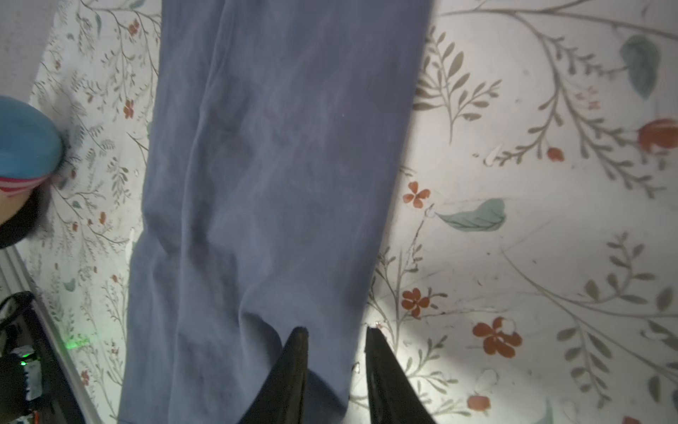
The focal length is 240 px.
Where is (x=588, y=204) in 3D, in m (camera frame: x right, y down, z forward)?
(0.103, -0.001, 0.097)

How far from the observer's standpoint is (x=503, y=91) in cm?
11.0

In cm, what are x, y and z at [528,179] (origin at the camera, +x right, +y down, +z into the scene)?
(8.5, -1.2, 10.5)

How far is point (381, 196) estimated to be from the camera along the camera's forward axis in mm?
128

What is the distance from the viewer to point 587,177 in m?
0.097

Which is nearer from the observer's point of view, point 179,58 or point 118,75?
point 179,58

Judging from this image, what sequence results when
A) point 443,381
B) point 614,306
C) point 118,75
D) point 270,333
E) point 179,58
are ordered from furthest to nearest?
point 118,75
point 179,58
point 270,333
point 443,381
point 614,306

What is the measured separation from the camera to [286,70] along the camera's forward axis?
14.3 cm

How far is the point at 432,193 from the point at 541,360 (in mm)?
80

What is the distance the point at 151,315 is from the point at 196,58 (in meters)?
0.195

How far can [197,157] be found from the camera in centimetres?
16.2

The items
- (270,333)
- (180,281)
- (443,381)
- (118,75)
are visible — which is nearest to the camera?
(443,381)

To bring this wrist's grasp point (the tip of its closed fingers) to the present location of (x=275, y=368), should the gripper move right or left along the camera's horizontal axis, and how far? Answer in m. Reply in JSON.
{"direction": "left", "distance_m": 0.019}

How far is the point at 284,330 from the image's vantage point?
14.3cm

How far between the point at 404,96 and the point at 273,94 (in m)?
0.078

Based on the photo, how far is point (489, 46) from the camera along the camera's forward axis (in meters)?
0.113

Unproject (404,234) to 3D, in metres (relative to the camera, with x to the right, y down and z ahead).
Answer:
(0.036, 0.013, 0.124)

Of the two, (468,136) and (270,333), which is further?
(270,333)

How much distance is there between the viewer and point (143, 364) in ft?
0.653

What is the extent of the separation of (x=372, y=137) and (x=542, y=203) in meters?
0.082

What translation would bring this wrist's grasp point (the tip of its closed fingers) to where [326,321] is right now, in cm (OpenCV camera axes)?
(-0.6, 0.9, 3.9)

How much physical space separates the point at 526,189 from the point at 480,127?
1.31 inches

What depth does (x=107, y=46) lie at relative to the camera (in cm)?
25.3

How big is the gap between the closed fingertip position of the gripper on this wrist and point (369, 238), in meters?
0.052

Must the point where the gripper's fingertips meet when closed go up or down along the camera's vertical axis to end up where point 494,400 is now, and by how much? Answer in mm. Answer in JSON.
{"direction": "down", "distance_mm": 30}

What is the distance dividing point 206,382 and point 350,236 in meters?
0.133

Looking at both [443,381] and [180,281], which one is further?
[180,281]
